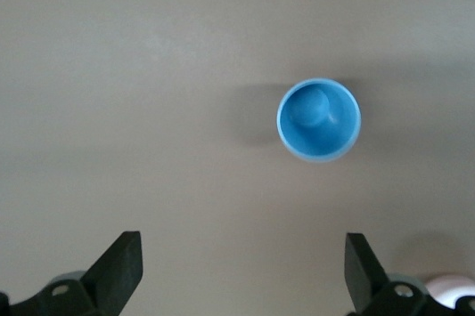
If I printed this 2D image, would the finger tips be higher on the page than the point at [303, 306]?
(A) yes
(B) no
A
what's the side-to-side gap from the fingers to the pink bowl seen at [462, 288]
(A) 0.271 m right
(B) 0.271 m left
A
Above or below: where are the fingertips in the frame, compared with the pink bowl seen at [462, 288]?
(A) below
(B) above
B
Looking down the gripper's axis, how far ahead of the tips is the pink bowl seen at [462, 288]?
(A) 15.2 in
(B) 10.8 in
B
